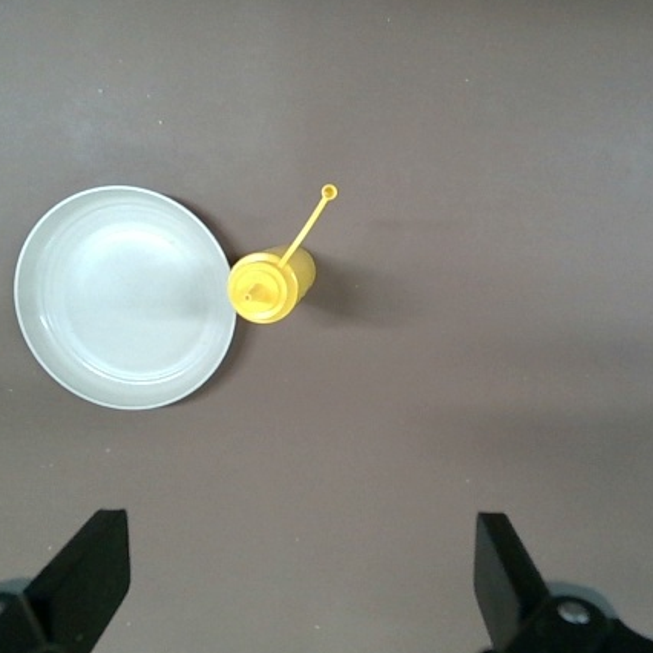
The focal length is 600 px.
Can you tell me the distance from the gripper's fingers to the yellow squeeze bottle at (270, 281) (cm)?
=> 23.6
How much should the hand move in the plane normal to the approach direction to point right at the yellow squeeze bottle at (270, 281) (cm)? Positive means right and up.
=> (-3.6, 5.3)
